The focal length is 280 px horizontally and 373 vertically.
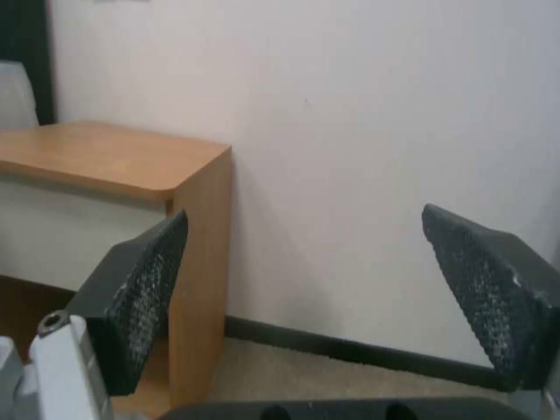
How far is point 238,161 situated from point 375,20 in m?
0.40

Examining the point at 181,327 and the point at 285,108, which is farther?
the point at 285,108

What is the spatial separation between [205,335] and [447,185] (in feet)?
2.08

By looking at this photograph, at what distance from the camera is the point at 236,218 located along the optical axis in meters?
0.78

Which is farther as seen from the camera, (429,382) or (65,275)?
(429,382)

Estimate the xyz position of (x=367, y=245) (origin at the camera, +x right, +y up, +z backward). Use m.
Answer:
(0.229, -0.071, -0.755)

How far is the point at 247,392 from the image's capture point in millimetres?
726

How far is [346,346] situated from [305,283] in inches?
8.11

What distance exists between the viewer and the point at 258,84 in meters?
0.67

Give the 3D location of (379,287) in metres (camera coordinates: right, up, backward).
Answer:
(0.274, -0.164, -0.790)

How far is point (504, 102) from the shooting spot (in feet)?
2.03

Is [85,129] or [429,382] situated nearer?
[85,129]

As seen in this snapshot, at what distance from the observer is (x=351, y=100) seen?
2.121 ft

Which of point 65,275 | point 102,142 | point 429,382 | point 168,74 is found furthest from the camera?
point 429,382

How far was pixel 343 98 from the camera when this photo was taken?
648mm

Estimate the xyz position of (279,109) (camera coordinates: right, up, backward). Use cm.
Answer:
(-0.4, 18.0, -67.9)

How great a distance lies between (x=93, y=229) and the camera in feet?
1.48

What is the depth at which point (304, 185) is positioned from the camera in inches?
28.73

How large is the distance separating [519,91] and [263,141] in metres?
0.58

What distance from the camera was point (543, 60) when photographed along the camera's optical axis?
598mm

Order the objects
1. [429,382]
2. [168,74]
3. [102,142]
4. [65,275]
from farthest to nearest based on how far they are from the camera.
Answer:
1. [429,382]
2. [168,74]
3. [102,142]
4. [65,275]

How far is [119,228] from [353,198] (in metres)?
0.52

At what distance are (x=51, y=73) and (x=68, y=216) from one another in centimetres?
45.5
